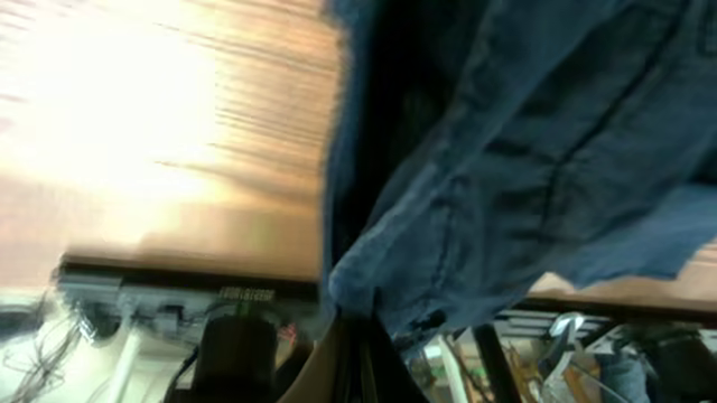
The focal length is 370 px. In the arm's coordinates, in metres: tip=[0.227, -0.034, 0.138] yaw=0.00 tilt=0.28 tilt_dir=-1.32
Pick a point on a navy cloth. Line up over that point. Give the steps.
Navy cloth: at (521, 166)
Where the gripper would land: (339, 84)
Gap right in the picture ≈ 0.131 m
Gap up in the picture ≈ -0.068 m
Picture right, in the arm's axes = (cos(yaw), sin(yaw)) = (cos(0.00), sin(0.00)) = (1.000, 0.000)
Picture up, in the arm's axes = (-sin(yaw), cos(yaw)) = (0.000, 1.000)
Move = gap right × picture right + gap up × picture up = 0.131 × (1.000, 0.000) + (-0.068) × (0.000, 1.000) = (0.131, -0.068) m
Target = tip + move = (0.227, -0.034) + (0.131, -0.068) = (0.358, -0.102) m
Length of the move = √(0.131² + (-0.068)²) = 0.148 m
Lined up to begin with (within 0.02 m)? 0.148 ≥ 0.02, so no
